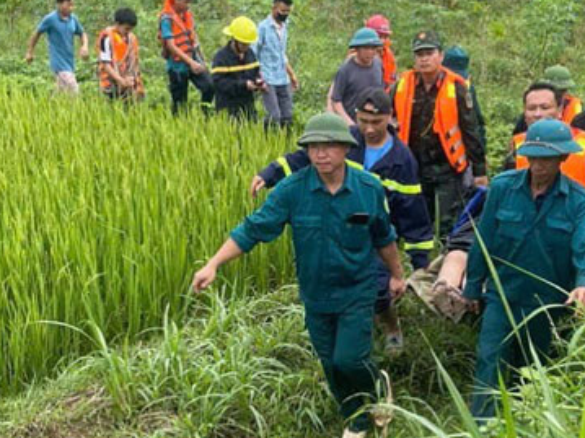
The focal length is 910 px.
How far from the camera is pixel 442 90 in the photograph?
5424mm

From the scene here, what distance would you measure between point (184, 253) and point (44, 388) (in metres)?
1.19

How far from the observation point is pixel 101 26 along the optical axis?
1427 cm

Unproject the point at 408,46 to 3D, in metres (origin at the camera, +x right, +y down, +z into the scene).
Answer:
(1.51, -2.26, 11.76)

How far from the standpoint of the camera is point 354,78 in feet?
21.8

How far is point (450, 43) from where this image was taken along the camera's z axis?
41.3 ft

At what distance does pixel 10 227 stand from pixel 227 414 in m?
1.71

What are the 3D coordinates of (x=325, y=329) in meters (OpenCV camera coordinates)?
(0.15, 0.50, 4.15)

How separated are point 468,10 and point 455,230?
27.3 feet

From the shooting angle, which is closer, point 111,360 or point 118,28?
point 111,360

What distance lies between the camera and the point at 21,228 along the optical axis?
16.2 feet

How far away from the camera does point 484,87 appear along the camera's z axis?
10842 millimetres

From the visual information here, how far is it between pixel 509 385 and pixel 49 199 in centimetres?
299

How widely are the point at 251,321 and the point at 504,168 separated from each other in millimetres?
1591

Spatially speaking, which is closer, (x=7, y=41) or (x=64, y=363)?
(x=64, y=363)

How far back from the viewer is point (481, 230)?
3.96m

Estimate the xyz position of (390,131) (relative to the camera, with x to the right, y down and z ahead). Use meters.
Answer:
(0.54, -0.48, 4.94)

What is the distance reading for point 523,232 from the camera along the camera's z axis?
3787mm

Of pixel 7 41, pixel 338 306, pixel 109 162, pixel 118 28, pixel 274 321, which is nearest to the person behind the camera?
pixel 338 306

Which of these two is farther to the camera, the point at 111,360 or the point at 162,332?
the point at 162,332

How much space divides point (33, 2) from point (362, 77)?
1102 centimetres

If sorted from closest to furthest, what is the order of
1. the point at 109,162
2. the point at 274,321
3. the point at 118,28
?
the point at 274,321
the point at 109,162
the point at 118,28

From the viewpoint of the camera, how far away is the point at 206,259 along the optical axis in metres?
5.39
